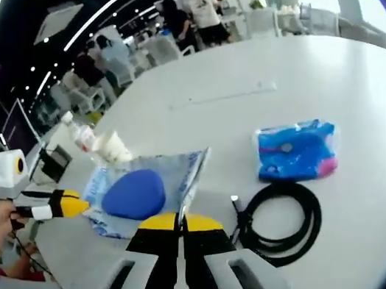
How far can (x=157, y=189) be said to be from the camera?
0.537ft

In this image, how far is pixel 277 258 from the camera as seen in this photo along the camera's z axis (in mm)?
119

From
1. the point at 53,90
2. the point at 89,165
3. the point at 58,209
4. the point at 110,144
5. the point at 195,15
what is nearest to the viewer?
the point at 58,209

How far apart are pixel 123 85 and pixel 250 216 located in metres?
2.788

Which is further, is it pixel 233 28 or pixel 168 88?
pixel 233 28

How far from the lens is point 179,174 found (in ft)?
0.556

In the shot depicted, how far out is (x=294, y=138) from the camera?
0.186 meters

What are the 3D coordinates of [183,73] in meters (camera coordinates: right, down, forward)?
(-0.035, -0.308, 0.624)

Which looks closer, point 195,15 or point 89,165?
point 89,165

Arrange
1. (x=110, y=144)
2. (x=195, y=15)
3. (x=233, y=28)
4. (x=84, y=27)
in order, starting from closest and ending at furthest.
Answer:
(x=110, y=144)
(x=195, y=15)
(x=233, y=28)
(x=84, y=27)

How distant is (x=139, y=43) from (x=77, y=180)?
128.87 inches

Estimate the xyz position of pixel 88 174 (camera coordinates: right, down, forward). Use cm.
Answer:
(-30.6, 8.9, 37.8)

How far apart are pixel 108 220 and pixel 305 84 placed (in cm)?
48.2

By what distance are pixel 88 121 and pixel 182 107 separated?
255.2 cm

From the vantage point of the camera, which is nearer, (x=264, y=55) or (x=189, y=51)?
(x=264, y=55)

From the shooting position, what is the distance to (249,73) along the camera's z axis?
1.383 feet

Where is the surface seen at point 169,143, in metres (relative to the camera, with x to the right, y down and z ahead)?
(-0.049, -0.002, 0.330)

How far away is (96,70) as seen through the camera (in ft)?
7.057

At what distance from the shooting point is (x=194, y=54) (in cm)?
82.4

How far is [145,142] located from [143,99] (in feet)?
0.950

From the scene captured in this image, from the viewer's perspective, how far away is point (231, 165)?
23.8cm

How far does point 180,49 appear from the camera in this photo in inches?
76.06

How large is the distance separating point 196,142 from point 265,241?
0.212 meters
